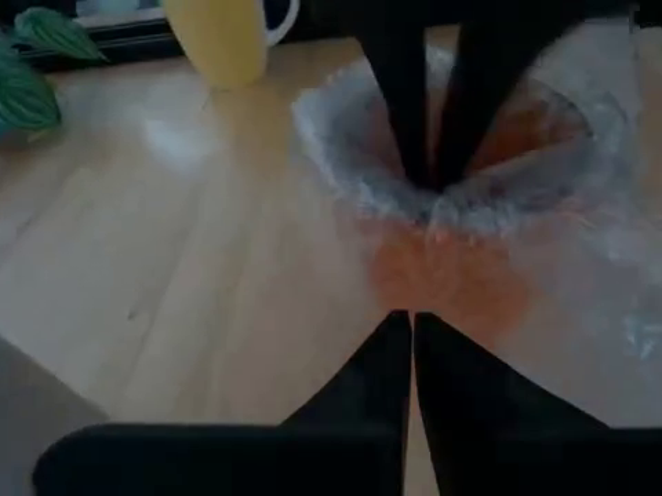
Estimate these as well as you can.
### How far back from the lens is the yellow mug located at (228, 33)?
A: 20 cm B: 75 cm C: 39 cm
C

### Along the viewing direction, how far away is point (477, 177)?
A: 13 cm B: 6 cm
A

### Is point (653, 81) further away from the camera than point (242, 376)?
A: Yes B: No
A

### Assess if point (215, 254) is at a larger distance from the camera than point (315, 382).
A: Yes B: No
A

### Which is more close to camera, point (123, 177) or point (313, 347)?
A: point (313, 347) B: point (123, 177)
A

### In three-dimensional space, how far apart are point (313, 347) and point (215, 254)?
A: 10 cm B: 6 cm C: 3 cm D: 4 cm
A

